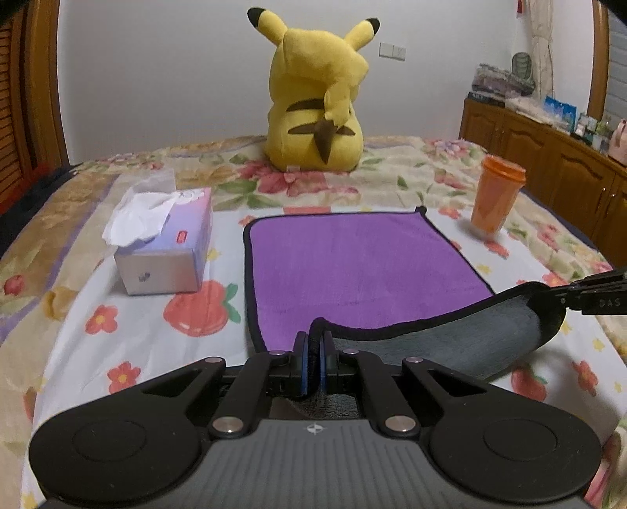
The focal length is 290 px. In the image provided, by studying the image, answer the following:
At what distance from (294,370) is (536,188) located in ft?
5.330

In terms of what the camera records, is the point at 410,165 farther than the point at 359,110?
No

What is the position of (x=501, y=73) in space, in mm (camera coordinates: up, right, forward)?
(1187, 1104, 1176)

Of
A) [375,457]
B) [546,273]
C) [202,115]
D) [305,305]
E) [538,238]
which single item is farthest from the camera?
[202,115]

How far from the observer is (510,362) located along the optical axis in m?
0.206

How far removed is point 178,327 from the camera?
9.76 inches

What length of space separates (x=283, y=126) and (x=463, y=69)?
1.628 metres

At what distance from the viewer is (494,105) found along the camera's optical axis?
1306 mm

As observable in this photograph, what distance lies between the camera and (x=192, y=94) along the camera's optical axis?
1227 mm

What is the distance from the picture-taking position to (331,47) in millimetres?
467

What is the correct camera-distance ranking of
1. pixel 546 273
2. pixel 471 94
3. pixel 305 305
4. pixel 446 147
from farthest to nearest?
pixel 471 94
pixel 446 147
pixel 546 273
pixel 305 305

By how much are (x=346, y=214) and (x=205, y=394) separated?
0.394 meters

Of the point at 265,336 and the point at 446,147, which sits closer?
the point at 265,336

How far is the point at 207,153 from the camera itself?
2.408ft

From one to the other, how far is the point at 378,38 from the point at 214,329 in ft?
5.695

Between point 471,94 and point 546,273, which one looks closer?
point 546,273

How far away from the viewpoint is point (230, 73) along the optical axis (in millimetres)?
1208

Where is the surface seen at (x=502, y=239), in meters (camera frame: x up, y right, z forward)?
(0.057, 0.330, 0.444)

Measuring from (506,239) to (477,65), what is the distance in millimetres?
1749

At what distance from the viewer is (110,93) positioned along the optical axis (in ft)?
3.481

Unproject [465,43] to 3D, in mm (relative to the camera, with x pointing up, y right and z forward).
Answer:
(1463, 949, 1255)

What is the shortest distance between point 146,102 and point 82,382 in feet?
5.197

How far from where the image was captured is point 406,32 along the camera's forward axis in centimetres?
121.1
